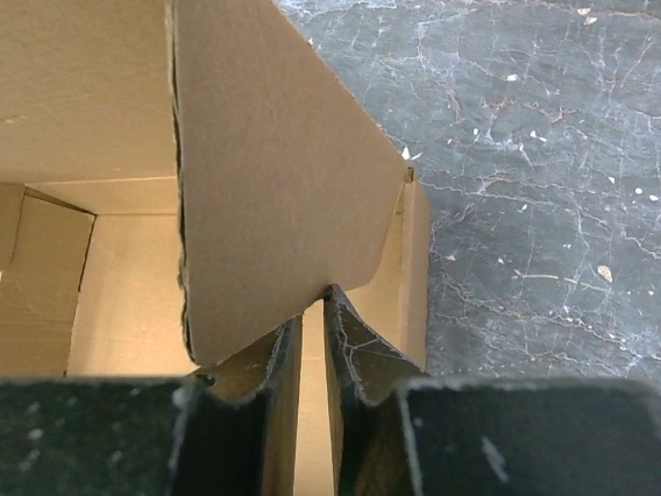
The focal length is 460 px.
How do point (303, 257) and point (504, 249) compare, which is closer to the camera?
Point (303, 257)

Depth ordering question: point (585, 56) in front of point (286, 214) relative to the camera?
Nope

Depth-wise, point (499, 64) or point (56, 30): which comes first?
Point (56, 30)

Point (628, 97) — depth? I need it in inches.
9.8in

